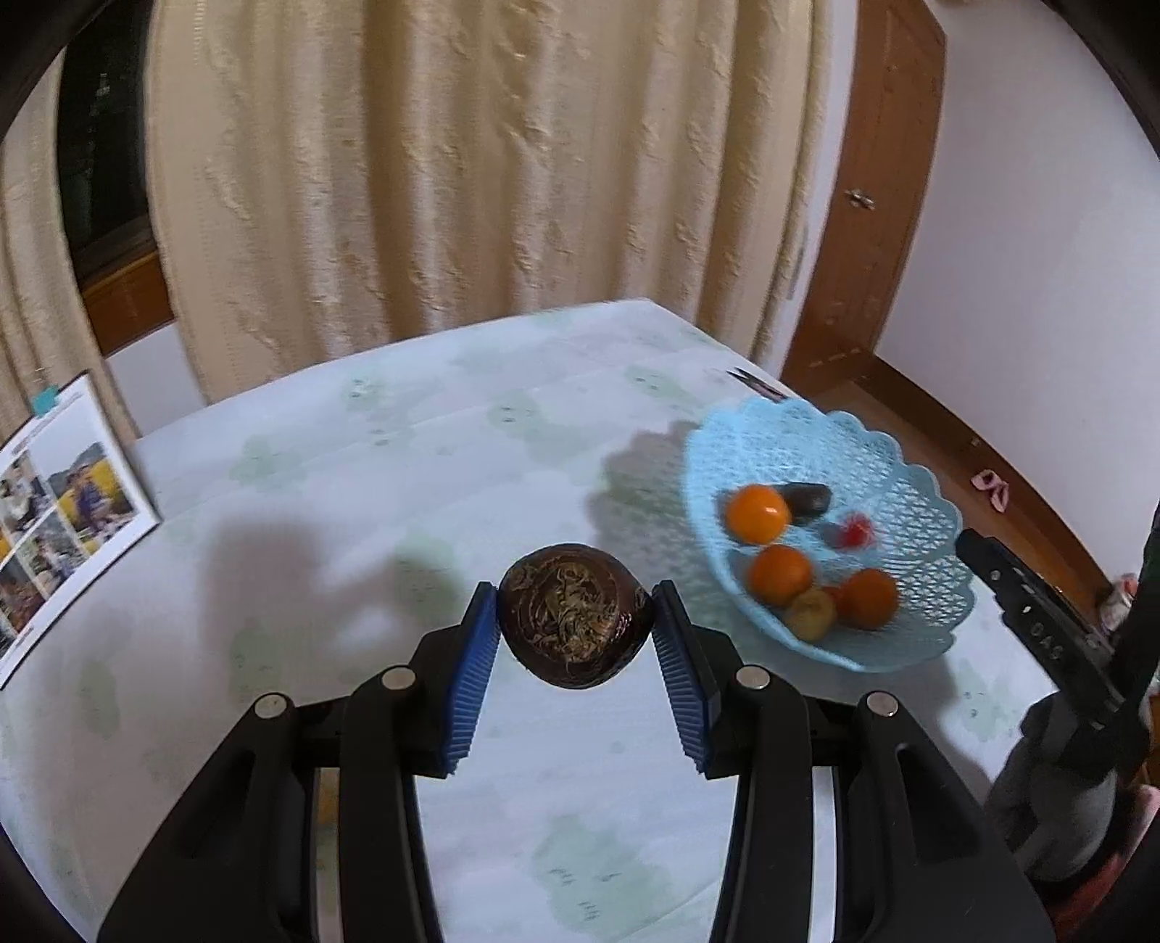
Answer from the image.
Give your best guess for how wide the dark brown round fruit at 573,614 is. [centimetres] Reply in plain English. A gripper closing on the dark brown round fruit at 573,614 needs an opening of about 3.8 centimetres.
i need the depth for the light blue lattice basket
[centimetres] Reply in plain English. The light blue lattice basket has a depth from the camera of 31.3 centimetres.
depth from camera for the dark brown round fruit at 573,614
[centimetres] Reply in plain English. The distance from the camera to the dark brown round fruit at 573,614 is 10.8 centimetres.
